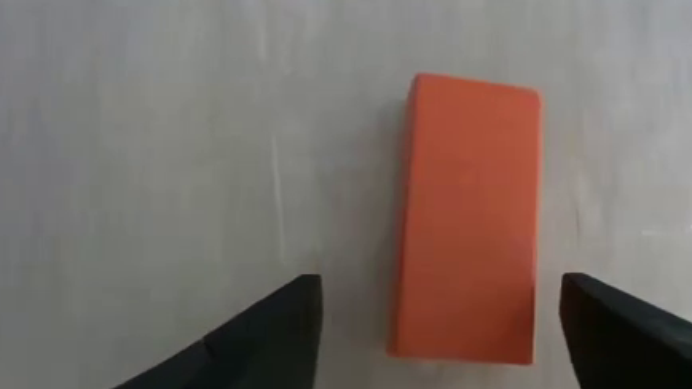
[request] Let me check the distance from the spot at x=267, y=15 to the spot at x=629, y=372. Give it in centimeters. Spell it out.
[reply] Eleven centimetres.
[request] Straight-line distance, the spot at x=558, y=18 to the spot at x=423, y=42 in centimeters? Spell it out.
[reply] Four centimetres.
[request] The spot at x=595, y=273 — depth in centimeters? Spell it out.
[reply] Twelve centimetres.
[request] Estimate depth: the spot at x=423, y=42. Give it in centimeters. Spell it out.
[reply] Thirteen centimetres.
